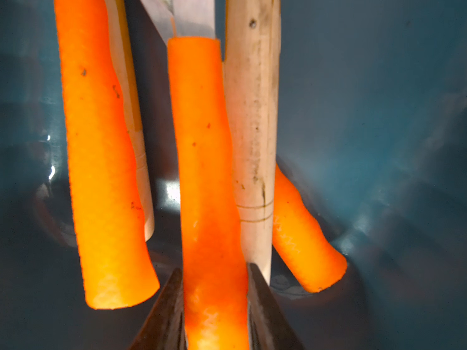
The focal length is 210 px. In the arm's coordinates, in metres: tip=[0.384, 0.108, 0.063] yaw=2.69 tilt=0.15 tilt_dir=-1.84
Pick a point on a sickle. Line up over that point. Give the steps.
Sickle: pixel (202, 140)
Spot straight below the gripper: (218, 280)
Gap right in the image ≈ -0.006 m
Gap up in the image ≈ 0.060 m
Image right, in the arm's axes = (cos(yaw), sin(yaw)) = (cos(2.69), sin(2.69)) = (-0.900, 0.436)
Image up, in the arm's axes = (-sin(yaw), cos(yaw)) = (-0.436, -0.900)
Move = gap right × image right + gap up × image up = -0.006 × (-0.900, 0.436) + 0.060 × (-0.436, -0.900) = (-0.021, -0.057) m
Goal = tip + move = (0.384, 0.108) + (-0.021, -0.057) = (0.363, 0.051) m
Length of the move = √((-0.021)² + (-0.057)²) = 0.061 m
Already lined up (within 0.02 m)? 0.061 ≥ 0.02, so no
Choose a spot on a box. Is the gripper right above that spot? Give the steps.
Box: pixel (411, 108)
Spot straight below the gripper: (218, 280)
Gap right in the image ≈ 0.105 m
Gap up in the image ≈ 0.067 m
Image right, in the arm's axes = (cos(yaw), sin(yaw)) = (cos(2.69), sin(2.69)) = (-0.900, 0.436)
Image up, in the arm's axes = (-sin(yaw), cos(yaw)) = (-0.436, -0.900)
Move = gap right × image right + gap up × image up = 0.105 × (-0.900, 0.436) + 0.067 × (-0.436, -0.900) = (-0.124, -0.015) m
Goal = tip + move = (0.384, 0.108) + (-0.124, -0.015) = (0.260, 0.093) m
Length of the move = √((-0.124)² + (-0.015)²) = 0.125 m
Lined up (within 0.02 m)? 0.125 ≥ 0.02, so no
